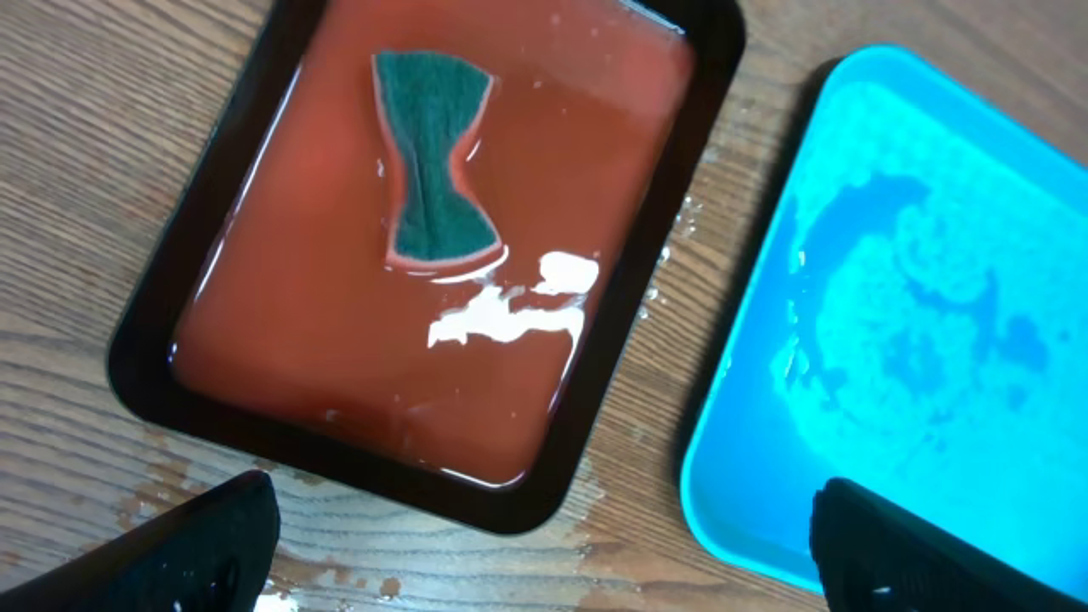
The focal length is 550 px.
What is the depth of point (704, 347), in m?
0.304
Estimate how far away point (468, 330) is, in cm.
26.8
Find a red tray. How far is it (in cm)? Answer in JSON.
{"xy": [585, 203], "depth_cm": 28.1}
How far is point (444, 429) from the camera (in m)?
0.265
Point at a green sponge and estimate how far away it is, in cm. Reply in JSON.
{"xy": [432, 162], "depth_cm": 23.5}
